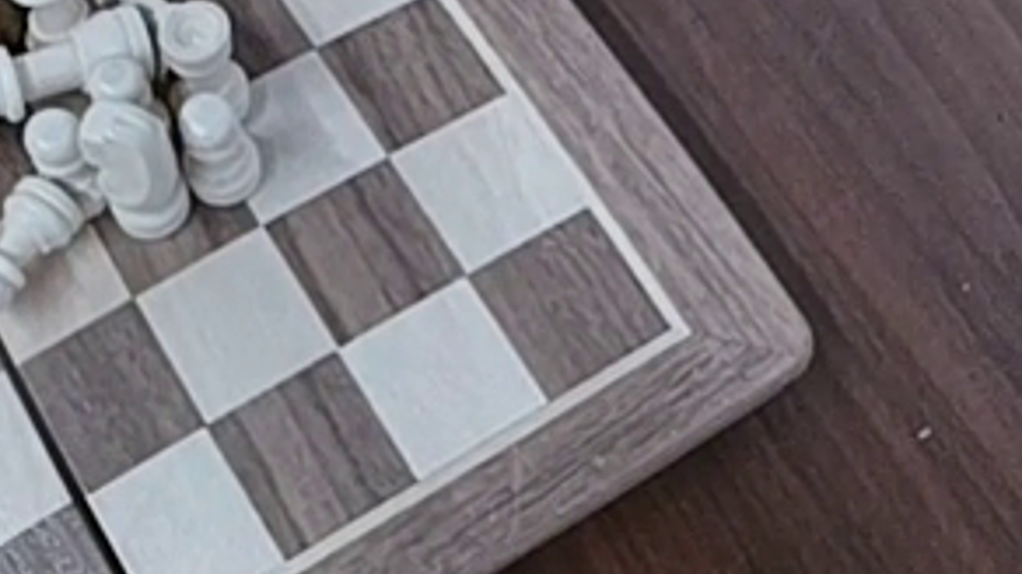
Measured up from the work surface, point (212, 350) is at 2.6 centimetres.
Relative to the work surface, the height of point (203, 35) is 5.4 centimetres.
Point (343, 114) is 2.5 centimetres above the work surface.
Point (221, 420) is 2.6 centimetres above the work surface.
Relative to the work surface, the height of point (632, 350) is 2.5 centimetres.
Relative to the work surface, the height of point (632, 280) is 2.5 centimetres.
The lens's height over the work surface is 24.9 centimetres.
